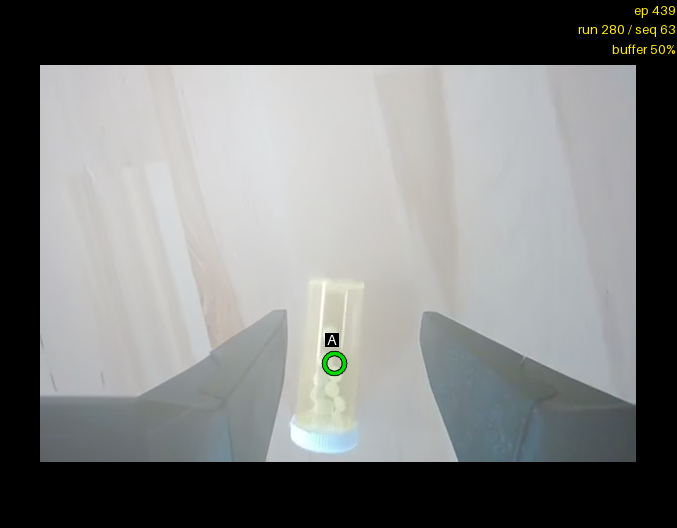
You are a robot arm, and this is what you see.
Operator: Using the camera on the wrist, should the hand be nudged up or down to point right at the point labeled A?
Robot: Go down.
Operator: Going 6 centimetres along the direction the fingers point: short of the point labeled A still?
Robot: no
